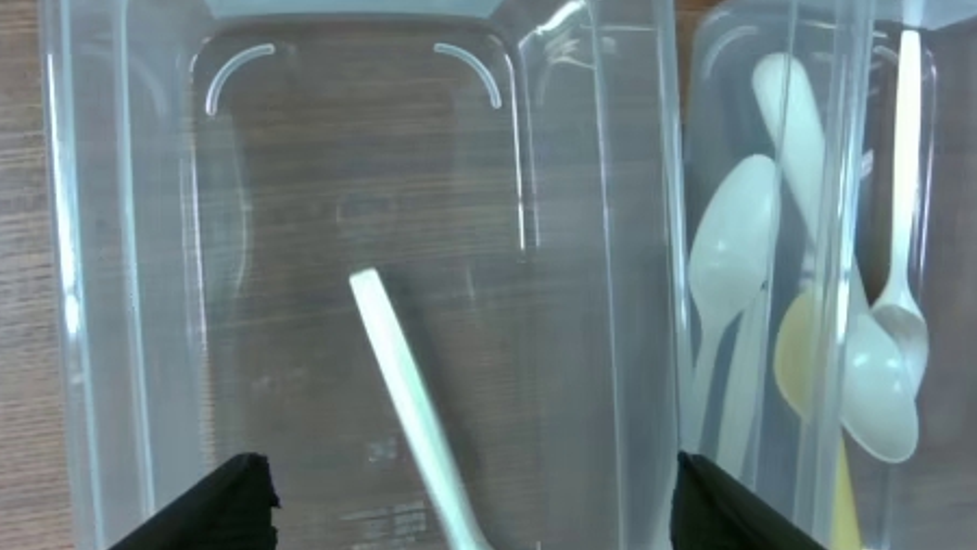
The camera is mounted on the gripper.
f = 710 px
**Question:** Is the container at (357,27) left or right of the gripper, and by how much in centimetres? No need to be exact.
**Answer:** 4 cm to the left.

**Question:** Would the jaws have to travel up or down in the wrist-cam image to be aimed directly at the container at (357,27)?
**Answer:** Up.

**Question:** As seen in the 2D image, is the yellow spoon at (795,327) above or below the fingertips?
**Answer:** Above.

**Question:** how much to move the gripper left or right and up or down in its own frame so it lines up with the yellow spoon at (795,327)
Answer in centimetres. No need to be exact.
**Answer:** 12 cm to the right; 7 cm down.

